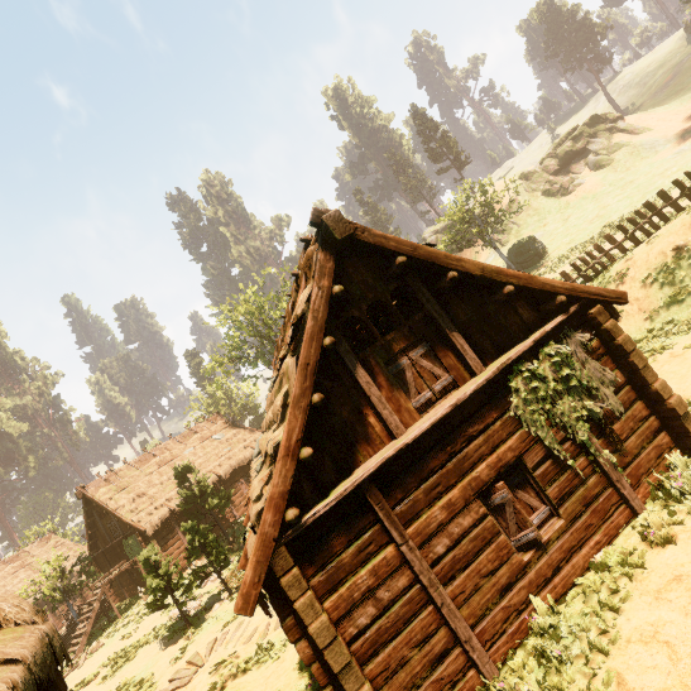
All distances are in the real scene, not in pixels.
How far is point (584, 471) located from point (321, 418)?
16.5ft

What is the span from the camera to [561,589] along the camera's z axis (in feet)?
23.8

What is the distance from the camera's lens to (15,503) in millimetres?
74486

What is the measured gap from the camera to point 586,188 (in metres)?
43.1

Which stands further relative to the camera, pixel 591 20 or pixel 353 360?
pixel 591 20

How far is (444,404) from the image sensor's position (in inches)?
298

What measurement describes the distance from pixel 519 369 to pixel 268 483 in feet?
17.0

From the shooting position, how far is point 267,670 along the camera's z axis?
10900 mm

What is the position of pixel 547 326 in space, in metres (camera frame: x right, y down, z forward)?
(4.03, -0.40, 8.21)

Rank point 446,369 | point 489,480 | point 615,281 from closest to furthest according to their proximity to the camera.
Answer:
point 489,480
point 446,369
point 615,281

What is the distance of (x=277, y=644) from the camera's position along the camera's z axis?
11.8m

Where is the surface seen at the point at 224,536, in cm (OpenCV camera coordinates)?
(-820, 1275, 2770)

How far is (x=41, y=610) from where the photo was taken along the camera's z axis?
610 cm

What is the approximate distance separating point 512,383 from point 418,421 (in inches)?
76.2

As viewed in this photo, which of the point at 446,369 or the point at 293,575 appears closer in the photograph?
the point at 293,575

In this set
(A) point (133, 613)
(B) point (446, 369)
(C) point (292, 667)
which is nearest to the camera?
(B) point (446, 369)

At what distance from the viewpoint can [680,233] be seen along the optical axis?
51.4 feet

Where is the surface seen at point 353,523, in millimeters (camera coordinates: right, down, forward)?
(111, 2862, 6725)

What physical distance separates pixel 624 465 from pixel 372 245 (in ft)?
21.0

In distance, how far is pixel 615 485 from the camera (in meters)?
7.86

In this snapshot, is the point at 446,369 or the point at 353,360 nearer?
the point at 353,360

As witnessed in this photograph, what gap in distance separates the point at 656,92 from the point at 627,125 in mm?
29021

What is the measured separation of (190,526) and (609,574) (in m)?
16.7
